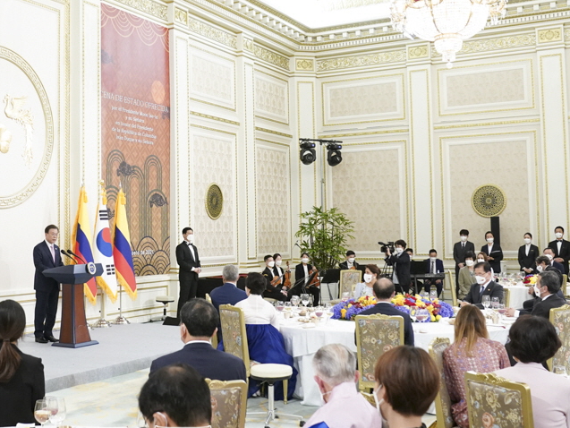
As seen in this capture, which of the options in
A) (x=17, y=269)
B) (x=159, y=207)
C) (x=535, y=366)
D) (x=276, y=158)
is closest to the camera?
(x=535, y=366)

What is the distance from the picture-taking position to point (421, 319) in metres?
7.22

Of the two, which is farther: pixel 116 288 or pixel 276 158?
pixel 276 158

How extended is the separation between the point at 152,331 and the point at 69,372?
3.17 m

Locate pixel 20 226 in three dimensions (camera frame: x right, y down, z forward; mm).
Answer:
(-3495, 181, 9114)

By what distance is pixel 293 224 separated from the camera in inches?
639

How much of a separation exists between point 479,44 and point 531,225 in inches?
152

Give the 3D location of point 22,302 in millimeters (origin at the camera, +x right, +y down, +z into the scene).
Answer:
(-3415, 1160, 9041)

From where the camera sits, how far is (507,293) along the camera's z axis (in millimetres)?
9141

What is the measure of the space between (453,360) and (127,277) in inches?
265

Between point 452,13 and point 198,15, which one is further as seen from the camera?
point 198,15

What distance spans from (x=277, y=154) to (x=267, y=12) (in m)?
3.15

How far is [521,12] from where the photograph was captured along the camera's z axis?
588 inches

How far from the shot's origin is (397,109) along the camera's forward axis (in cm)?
1607

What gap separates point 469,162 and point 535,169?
1.26 meters

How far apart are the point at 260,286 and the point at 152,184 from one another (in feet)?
18.5

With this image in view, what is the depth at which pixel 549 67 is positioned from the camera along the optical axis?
1489 cm

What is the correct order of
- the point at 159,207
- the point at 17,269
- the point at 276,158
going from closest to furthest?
the point at 17,269 → the point at 159,207 → the point at 276,158

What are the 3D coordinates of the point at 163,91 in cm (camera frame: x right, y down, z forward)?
(-206, -207, 1188)

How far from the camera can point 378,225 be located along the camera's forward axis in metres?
16.1

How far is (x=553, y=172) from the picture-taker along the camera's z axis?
48.6ft

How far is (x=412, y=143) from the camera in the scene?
15.9m
